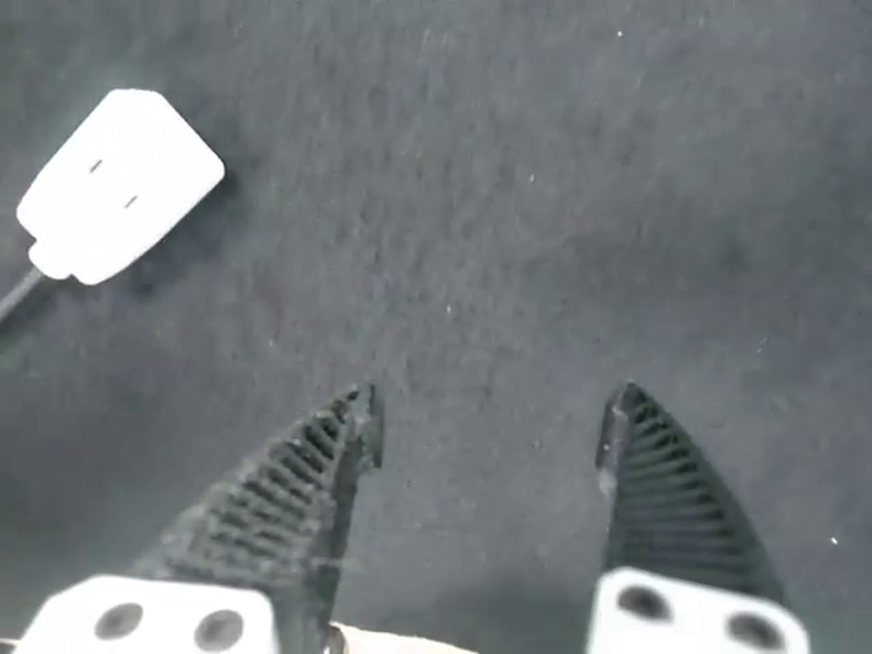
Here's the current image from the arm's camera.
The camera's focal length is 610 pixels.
Input: Estimate depth: the white socket. (in centimeters) No need to be exact.
Output: 16 centimeters
Input: How long is the white socket please in centimeters? No need to be exact.
Output: 6 centimeters
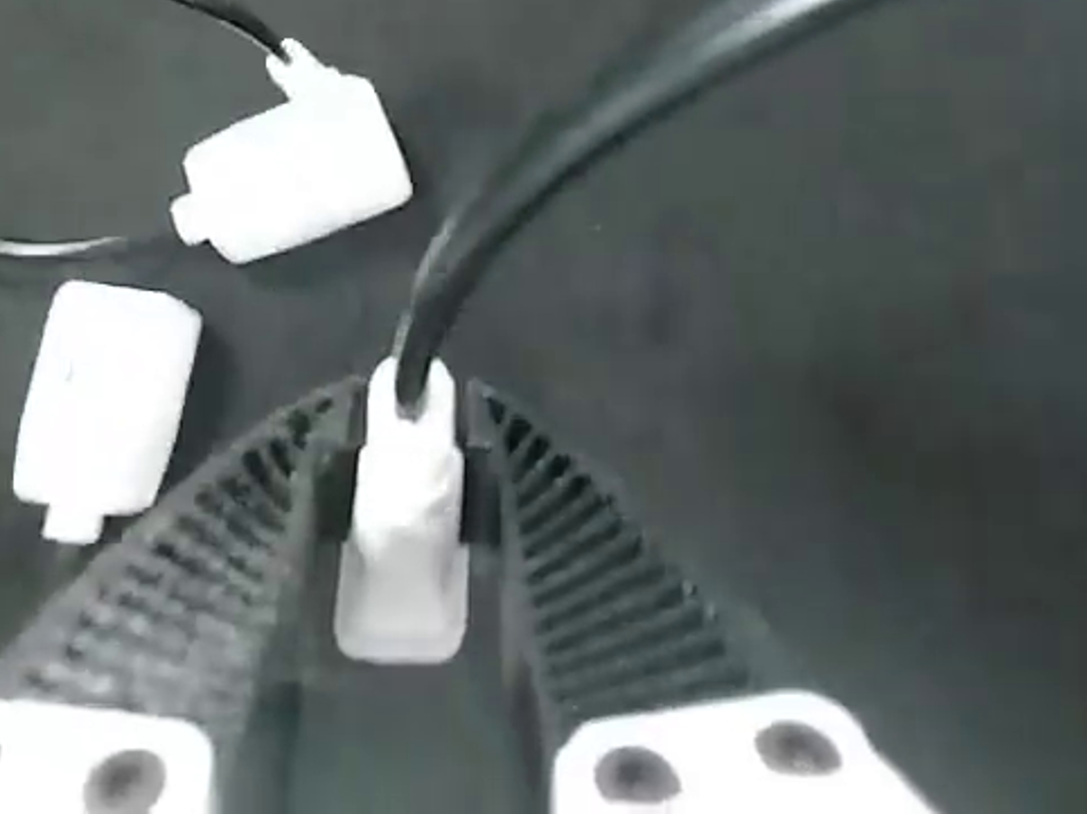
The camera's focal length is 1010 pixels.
Input: Estimate depth: the small white two-prong plug. (in centimeters) No need to be exact.
Output: 12 centimeters
Input: How long is the white block please in centimeters? No need to be exact.
Output: 6 centimeters
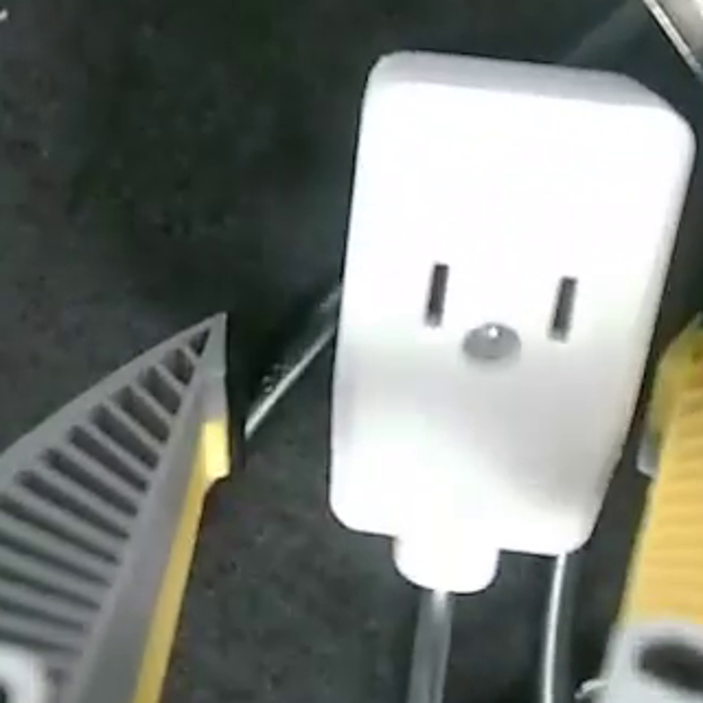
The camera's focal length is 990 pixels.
Input: Estimate depth: the outlet socket. (in centimeters) No need to be exact.
Output: 11 centimeters
Input: How long is the outlet socket please in centimeters? No need to be exact.
Output: 7 centimeters
